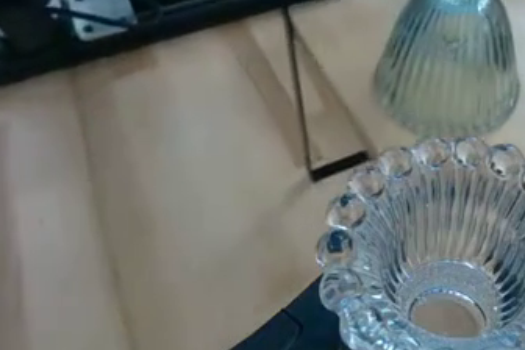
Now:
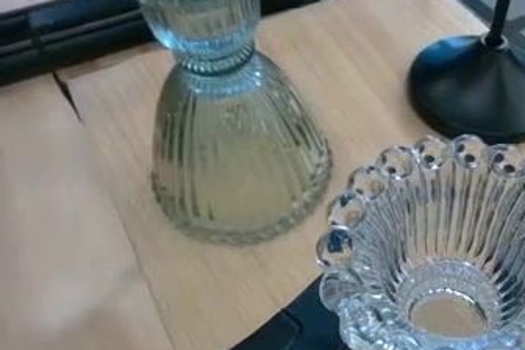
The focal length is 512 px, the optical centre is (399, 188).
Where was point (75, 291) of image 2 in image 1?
[246, 207]
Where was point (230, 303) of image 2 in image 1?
hidden
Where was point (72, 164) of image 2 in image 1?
[234, 105]
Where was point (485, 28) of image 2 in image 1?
out of view
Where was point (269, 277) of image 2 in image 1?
hidden
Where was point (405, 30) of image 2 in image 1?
out of view
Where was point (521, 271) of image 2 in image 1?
on the gripper
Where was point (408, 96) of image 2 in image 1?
out of view
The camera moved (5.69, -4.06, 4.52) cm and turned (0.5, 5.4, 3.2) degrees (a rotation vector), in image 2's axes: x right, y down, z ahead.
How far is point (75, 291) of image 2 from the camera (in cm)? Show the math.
Match in image 1: (246, 207)
Lens distortion: small
Corrected for the turn = (246, 207) rotated by (-0.5, -5.4, -3.2) degrees = (193, 222)
Parallax in x = 193 − 75 = 118 px
Pixels from centre = 193 − 399 = -206 px
Depth = (focal length × move right − pixels from centre × move ahead) ÷ parallax = (512 × 5.69 − (-206) × 4.52) ÷ 118 = (2913.28 − (-931.12)) ÷ 118 = 3844.4 ÷ 118 = 32.6 cm
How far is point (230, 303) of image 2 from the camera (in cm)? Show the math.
Match in image 1: hidden, so can't triangulate
Depth ≈ 16.9 cm
